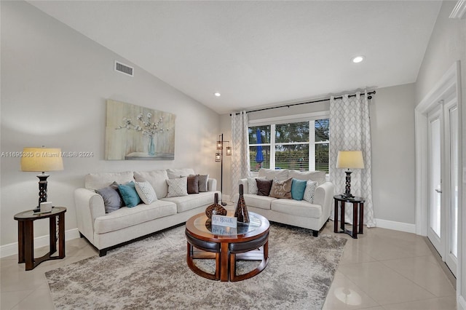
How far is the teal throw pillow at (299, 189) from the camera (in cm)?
362.3
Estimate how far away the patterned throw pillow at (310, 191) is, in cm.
353.1
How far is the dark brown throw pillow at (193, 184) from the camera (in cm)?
417.6
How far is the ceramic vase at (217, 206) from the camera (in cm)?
254.1
